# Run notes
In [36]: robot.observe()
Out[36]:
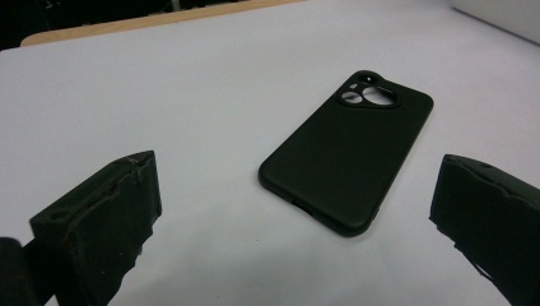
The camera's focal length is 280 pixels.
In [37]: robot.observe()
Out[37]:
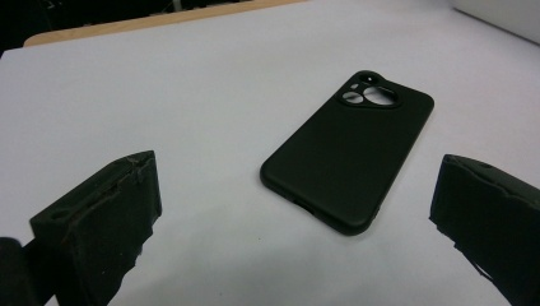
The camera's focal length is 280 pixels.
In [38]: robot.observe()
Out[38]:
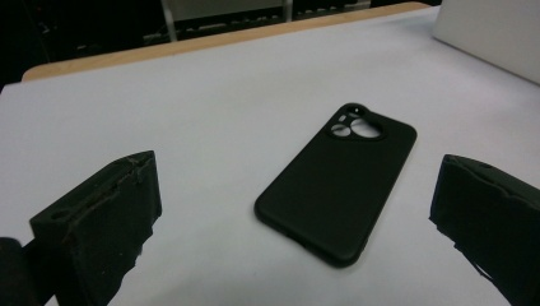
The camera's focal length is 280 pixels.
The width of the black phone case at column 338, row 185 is 7 cm.
